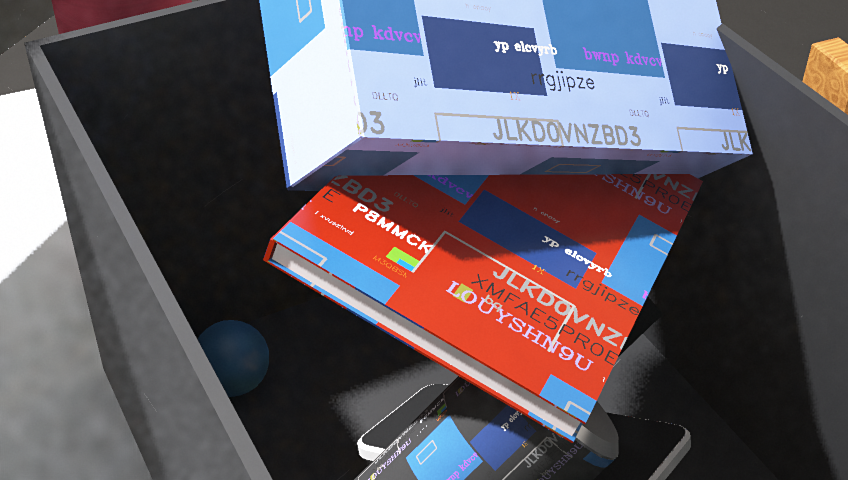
1. Which has more distance from the camera: the book seen at [495, 272] or the ball seen at [236, 355]? Format: JSON
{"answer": "ball"}
2. Which of the point at [305, 196] and the point at [596, 37] is the camera farther from? Format: JSON
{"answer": "point at [305, 196]"}
3. If I'm looking through this camera, how far away is the point at [815, 195] (mm)? No need to be exact. Format: JSON
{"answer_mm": 547}
4. Need to know if the point at [447, 362] is further from the camera than the point at [238, 283]. Format: JSON
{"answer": false}
5. Is the point at [218, 228] in excess of 300 millimetres from the lens? Format: JSON
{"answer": true}
6. the depth at the point at [22, 420] (mm)? No need to be exact. Format: JSON
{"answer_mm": 674}
